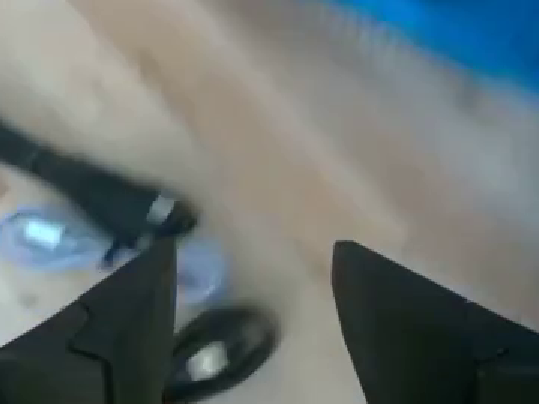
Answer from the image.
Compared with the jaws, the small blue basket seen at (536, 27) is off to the right.
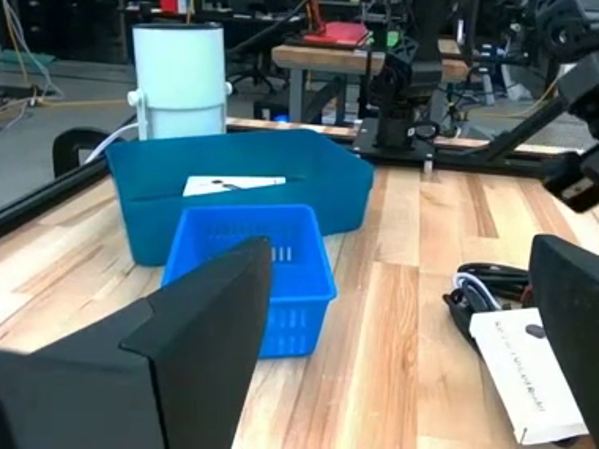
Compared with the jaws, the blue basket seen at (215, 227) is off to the left.
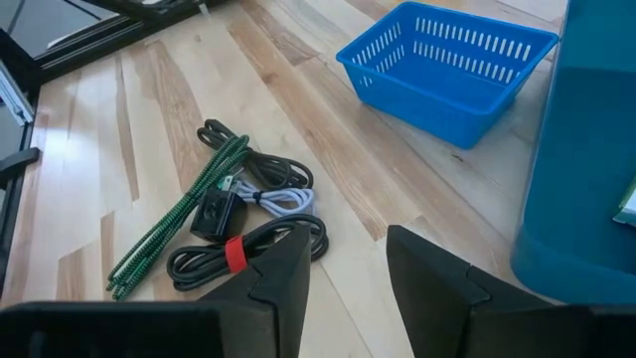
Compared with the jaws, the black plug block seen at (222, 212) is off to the left.
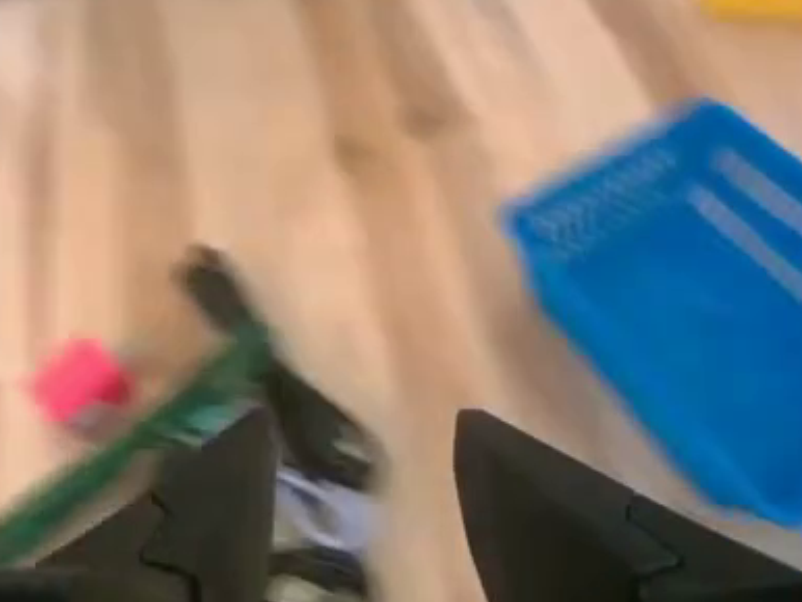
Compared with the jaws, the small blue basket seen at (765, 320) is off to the right.
